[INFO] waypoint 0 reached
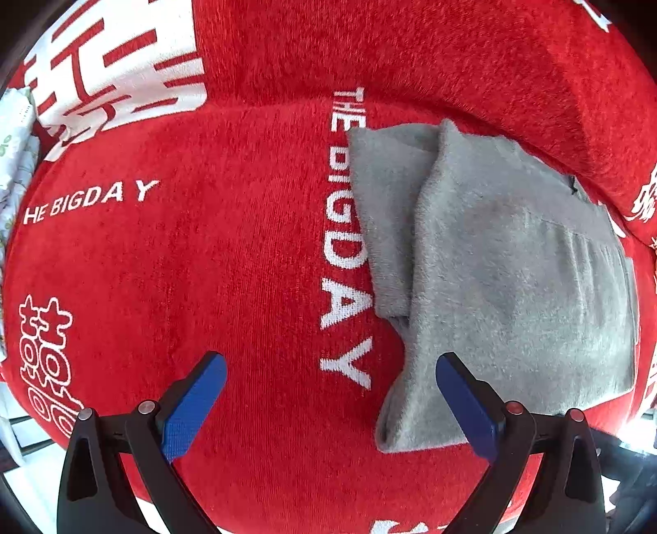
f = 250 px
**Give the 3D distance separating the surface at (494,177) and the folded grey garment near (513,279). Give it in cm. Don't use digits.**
eleven centimetres

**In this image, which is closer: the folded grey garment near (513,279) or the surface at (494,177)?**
the folded grey garment near (513,279)

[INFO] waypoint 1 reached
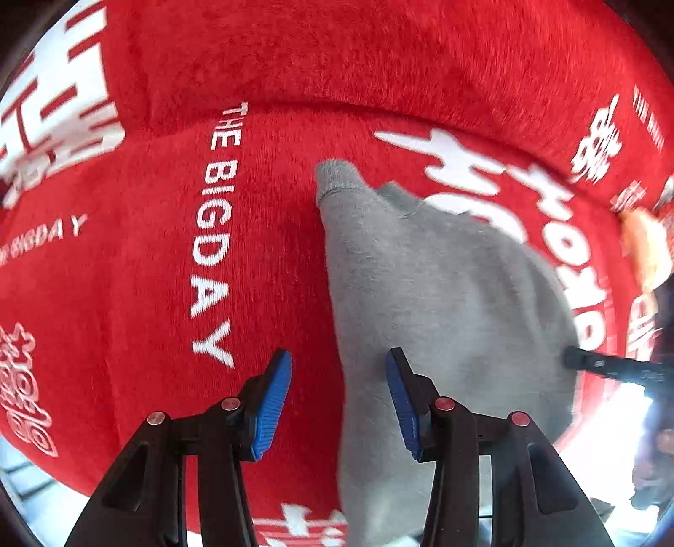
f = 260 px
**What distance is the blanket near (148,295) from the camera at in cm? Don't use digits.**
nineteen centimetres

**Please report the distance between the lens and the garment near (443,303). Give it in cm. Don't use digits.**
sixteen centimetres

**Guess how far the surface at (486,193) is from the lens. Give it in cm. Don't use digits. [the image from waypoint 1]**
twenty-six centimetres

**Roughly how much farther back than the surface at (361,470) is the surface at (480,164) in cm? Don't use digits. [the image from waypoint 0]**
five centimetres

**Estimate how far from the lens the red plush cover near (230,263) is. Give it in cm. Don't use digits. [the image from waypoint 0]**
eighteen centimetres

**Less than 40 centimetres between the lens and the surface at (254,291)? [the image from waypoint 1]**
yep

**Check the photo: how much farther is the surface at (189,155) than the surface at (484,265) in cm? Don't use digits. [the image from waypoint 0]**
six centimetres

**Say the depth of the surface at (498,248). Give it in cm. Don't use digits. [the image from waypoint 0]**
fifteen centimetres

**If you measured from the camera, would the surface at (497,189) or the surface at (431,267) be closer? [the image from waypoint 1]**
the surface at (431,267)

